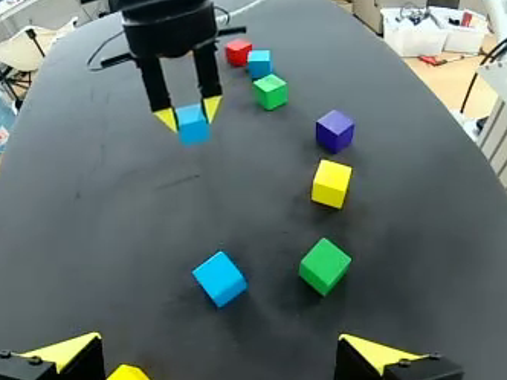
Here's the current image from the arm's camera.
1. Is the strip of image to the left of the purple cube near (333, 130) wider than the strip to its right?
Yes.
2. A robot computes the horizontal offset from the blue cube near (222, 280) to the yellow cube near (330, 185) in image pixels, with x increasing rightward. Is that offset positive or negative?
Positive.
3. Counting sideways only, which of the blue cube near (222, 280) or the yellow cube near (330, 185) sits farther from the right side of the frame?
The blue cube.
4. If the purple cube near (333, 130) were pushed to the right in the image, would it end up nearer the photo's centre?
No.
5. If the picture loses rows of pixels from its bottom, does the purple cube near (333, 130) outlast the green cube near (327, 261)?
Yes.
